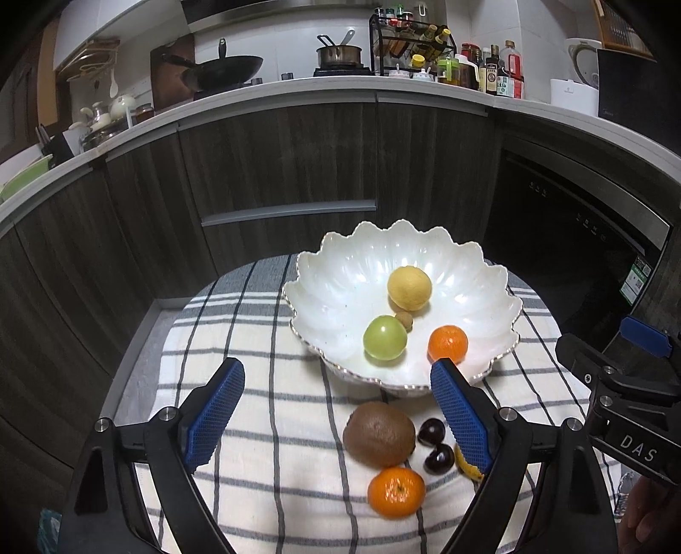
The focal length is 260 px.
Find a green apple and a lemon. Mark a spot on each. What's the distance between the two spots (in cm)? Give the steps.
Green apple: pixel (384, 337), depth ≈ 25.7 cm
Lemon: pixel (409, 287), depth ≈ 30.7 cm
Difference in the image plane ≈ 6.4 cm
Depth difference = 30.7 - 25.7 = 5.0 cm
Distance = √(difference in the image plane² + depth difference²) = √(6.4² + 5.0²) = 8.1 cm
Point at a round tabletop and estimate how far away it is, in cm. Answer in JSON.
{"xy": [264, 489], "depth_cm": 18.0}
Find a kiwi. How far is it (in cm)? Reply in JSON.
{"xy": [378, 433], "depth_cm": 18.6}
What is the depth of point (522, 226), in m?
0.600
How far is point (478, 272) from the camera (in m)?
0.335
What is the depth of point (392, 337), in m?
0.257
